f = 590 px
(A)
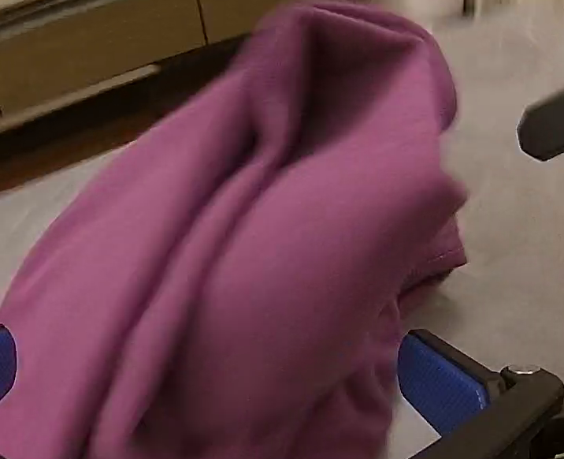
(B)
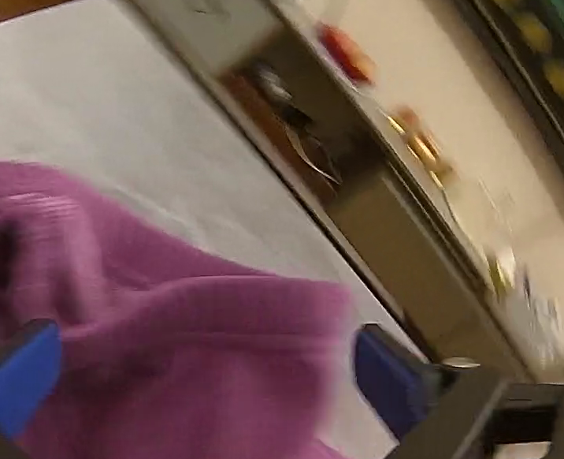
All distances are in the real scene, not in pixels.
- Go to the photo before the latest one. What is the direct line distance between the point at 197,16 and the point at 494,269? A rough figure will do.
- About 1.29m.
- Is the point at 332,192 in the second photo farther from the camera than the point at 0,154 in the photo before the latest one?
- Yes.
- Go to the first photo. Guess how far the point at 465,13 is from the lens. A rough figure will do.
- About 1.85m.
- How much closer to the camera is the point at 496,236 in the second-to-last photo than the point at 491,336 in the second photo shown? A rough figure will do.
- 1.43m.
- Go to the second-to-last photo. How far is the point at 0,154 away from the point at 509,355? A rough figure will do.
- About 1.49m.
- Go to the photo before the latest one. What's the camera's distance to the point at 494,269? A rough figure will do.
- About 0.30m.
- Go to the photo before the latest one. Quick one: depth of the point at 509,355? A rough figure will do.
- About 0.25m.
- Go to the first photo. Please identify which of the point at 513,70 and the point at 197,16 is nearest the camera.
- The point at 513,70.
